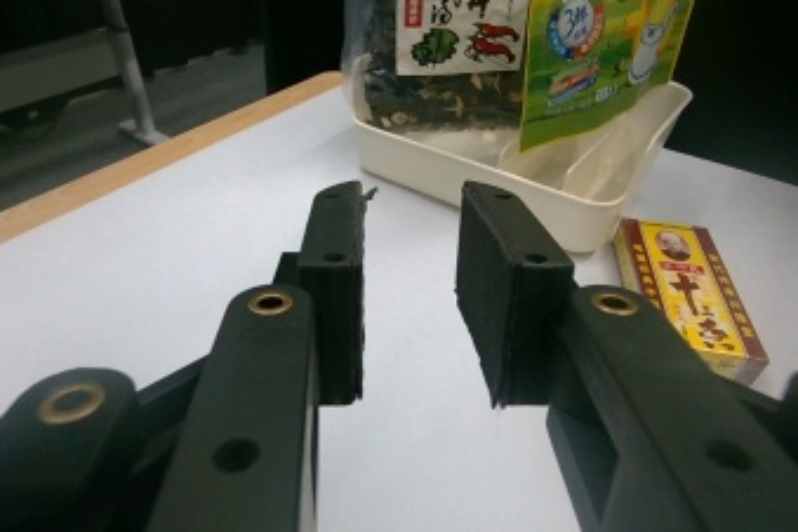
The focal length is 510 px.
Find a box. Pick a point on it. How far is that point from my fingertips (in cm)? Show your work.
Where the fingertips would meet: at (401, 227), depth ≈ 10.8 cm
Box: at (672, 267), depth ≈ 32.8 cm
Ahead = object depth - fingertip depth = 32.8 - 10.8 = 22.0 cm
Right of the fingertips ≈ 18.5 cm
Down from the fingertips ≈ 1.6 cm
Straight-line distance = sqrt(ahead^2 + right^2 + down^2) = sqrt(22.0^2 + 18.5^2 + 1.6^2) = 28.8 cm
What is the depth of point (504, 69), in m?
0.407
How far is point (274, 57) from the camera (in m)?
1.513
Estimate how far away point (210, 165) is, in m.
0.456
